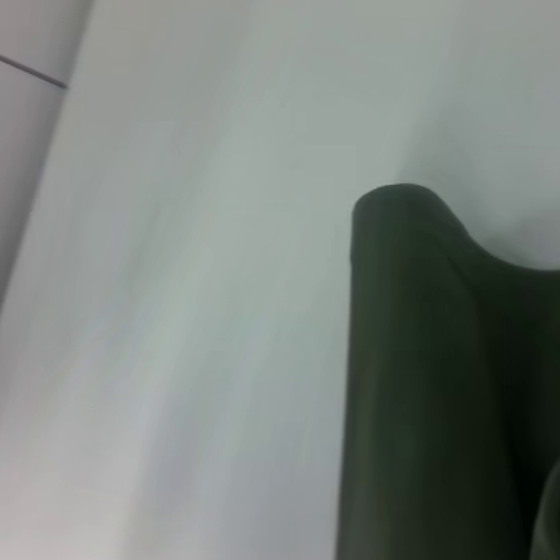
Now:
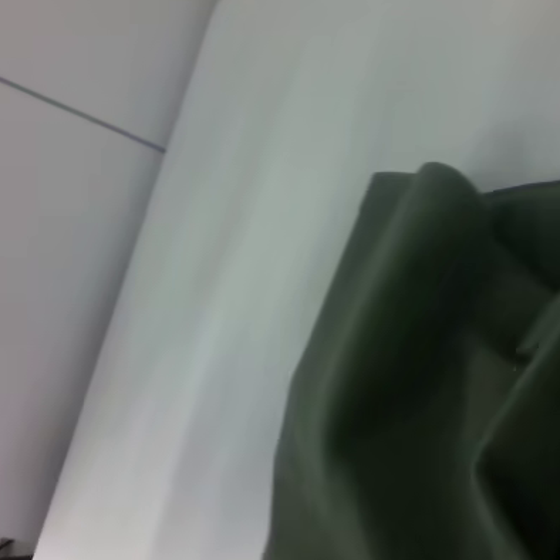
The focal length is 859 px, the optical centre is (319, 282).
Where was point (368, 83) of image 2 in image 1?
[388, 76]
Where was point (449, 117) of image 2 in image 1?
[541, 168]
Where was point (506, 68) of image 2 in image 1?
out of view
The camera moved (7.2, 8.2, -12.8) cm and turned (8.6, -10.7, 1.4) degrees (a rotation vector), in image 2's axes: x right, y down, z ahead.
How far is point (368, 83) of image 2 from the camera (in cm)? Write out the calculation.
In image 1: (388, 76)
Lens distortion: small
With the camera's turn undone = (388, 76) rotated by (-8.6, 10.7, -1.4) degrees = (547, 201)
Disparity in x = 547 − 368 = 179 px
Pixels from centre = 547 − 319 = 228 px
Depth = (focal length × move right − pixels from centre × move ahead) ÷ disparity = (859 × 7.2 − 228 × (-12.8)) ÷ 179 = (6184.8 − (-2918.4)) ÷ 179 = 9103.2 ÷ 179 = 50.9 cm
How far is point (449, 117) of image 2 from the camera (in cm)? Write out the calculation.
In image 1: (541, 168)
Lens distortion: small
With the camera's turn undone = (541, 168) rotated by (-8.6, 10.7, -1.4) degrees = (719, 287)
Disparity in x = 719 − 449 = 270 px
Pixels from centre = 719 − 319 = 400 px
Depth = (focal length × move right − pixels from centre × move ahead) ÷ disparity = (859 × 7.2 − 400 × (-12.8)) ÷ 270 = (6184.8 − (-5120)) ÷ 270 = 11304.8 ÷ 270 = 41.9 cm
